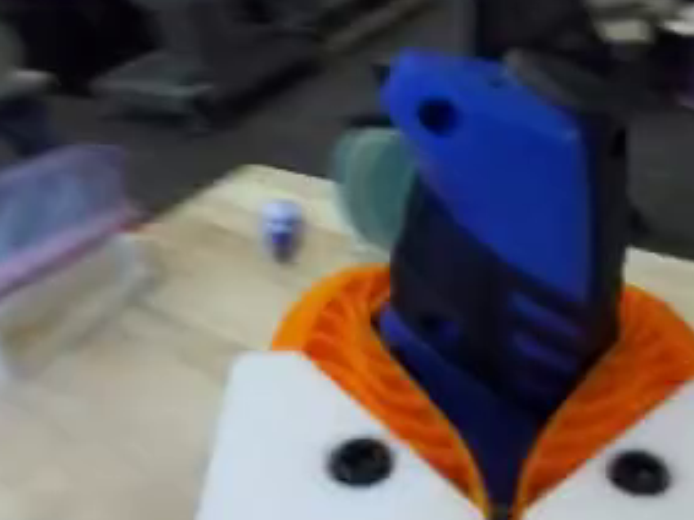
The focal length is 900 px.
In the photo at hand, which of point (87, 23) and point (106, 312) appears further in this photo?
point (87, 23)

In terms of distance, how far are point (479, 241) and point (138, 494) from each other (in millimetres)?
604

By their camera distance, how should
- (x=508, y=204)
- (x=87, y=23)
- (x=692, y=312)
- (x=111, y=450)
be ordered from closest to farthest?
(x=508, y=204), (x=692, y=312), (x=111, y=450), (x=87, y=23)

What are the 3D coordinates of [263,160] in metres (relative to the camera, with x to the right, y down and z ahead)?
(-0.304, -0.375, 3.434)

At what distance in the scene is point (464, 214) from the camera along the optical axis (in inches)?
6.57

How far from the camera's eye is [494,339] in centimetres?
16.6

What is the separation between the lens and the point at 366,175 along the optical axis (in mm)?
846

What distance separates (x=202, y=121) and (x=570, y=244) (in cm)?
387.3

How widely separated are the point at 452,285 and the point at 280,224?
0.843 metres

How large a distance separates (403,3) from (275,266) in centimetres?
393.8

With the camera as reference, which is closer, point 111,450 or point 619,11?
point 111,450

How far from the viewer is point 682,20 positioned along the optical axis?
3.154 meters

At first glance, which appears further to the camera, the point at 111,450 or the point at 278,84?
the point at 278,84

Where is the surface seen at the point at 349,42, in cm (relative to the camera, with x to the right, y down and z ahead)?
(1.7, -104.5, 431.2)

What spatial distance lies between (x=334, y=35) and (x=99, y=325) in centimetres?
356.1

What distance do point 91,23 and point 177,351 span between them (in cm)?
402.1

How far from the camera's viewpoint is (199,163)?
3584 mm

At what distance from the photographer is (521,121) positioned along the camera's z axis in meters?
0.163

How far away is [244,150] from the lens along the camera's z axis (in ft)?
11.685

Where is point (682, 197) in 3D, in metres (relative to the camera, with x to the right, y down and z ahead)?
(1.041, -0.193, 2.668)

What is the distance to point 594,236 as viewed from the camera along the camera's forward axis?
159mm

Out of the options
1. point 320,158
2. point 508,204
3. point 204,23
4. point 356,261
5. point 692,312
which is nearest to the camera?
point 508,204

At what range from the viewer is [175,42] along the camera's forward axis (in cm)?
410.2
